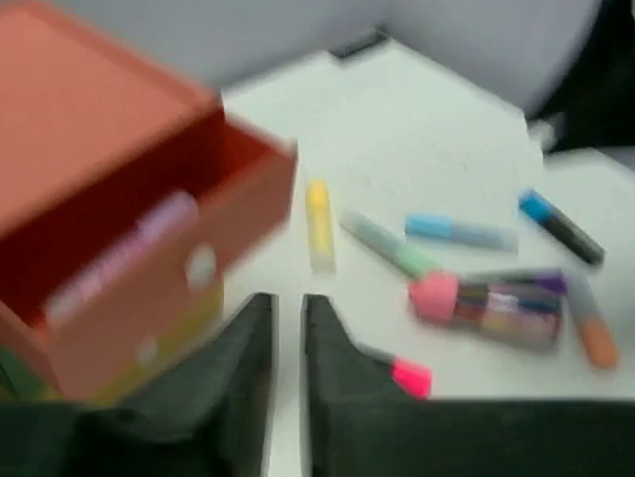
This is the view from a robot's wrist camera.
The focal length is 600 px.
The spot at (439, 189) further away than the spot at (172, 243)? Yes or no? -> Yes
how far away is the spot at (459, 232) from the camera in this shot -> 62.4 cm
Which is nearer to the camera, would you say: the spot at (542, 174) or the spot at (321, 62)? -> The spot at (542, 174)
I wonder if the spot at (338, 106) is further away from the camera than the spot at (28, 359). Yes or no? -> Yes
Find the real distance, not the image one, between the spot at (459, 232) and the spot at (321, 62). -> 36.3 cm
